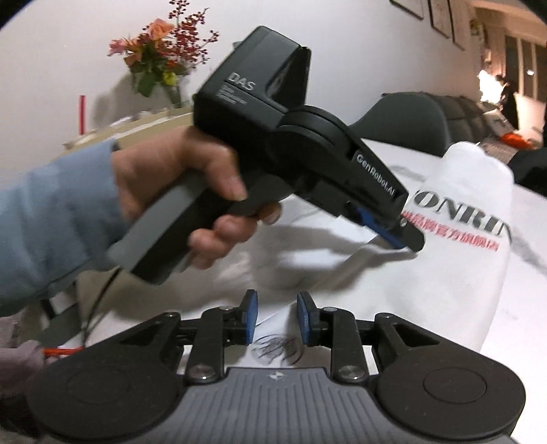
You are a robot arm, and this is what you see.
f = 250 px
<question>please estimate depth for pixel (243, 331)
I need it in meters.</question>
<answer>~0.09 meters.</answer>
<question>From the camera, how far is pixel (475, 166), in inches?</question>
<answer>~9 inches.</answer>
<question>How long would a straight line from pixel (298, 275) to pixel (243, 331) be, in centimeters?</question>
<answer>~12 centimeters.</answer>
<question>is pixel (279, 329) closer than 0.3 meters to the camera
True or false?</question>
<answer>True.</answer>
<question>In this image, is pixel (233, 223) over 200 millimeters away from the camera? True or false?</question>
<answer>False.</answer>
